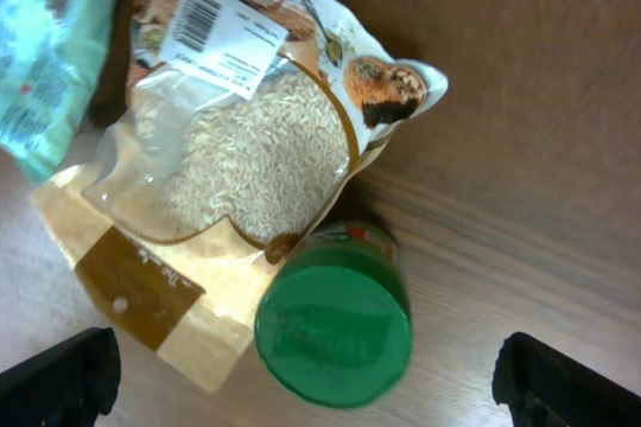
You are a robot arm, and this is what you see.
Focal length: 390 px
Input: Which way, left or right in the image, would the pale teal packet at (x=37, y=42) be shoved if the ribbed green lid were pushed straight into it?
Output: left
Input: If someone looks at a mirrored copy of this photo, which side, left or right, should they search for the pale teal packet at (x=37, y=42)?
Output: right
